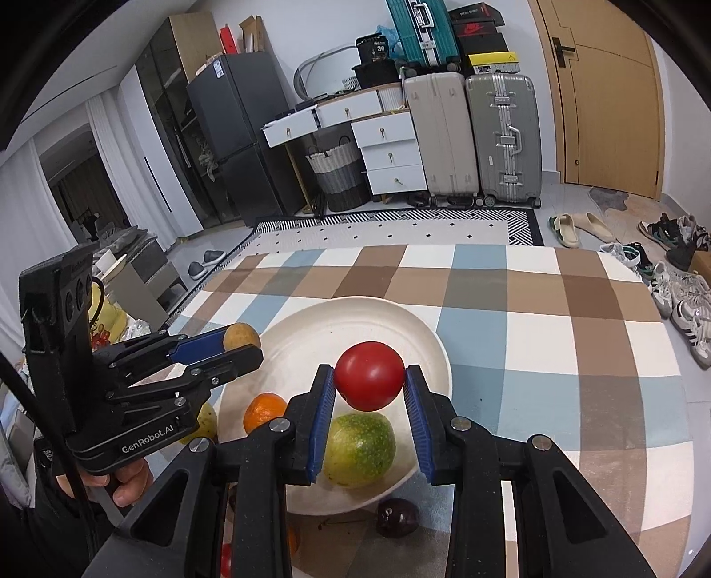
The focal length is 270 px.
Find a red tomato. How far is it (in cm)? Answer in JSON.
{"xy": [369, 375], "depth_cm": 10.9}
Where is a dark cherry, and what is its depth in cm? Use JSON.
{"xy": [398, 516], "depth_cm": 12.2}
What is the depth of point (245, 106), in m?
1.34
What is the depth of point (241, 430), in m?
0.20
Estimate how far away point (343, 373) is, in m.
0.11
